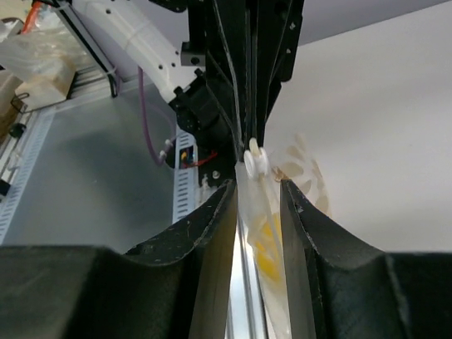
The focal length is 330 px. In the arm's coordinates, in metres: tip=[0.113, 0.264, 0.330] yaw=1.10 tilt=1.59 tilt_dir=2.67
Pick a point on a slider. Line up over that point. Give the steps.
Slider: pixel (255, 161)
Going straight down, the gripper lands at: (319, 332)
Offset right in the picture ≈ -0.003 m
Offset up in the picture ≈ 0.020 m
Picture right, in the arm's axes = (cos(yaw), sin(yaw)) = (cos(1.10), sin(1.10)) = (0.454, 0.891)
Picture up, in the arm's axes = (-sin(yaw), cos(yaw)) = (-0.891, 0.454)
Move = offset right · picture right + offset up · picture up = -0.003 · (0.454, 0.891) + 0.020 · (-0.891, 0.454) = (-0.019, 0.006) m
New position = tip + move = (0.113, 0.264) + (-0.019, 0.006) = (0.094, 0.270) m
Length of the move = √((-0.019)² + 0.006²) = 0.01992 m
Lined up before moving (within 0.02 m)? 0.01992 < 0.02, so yes
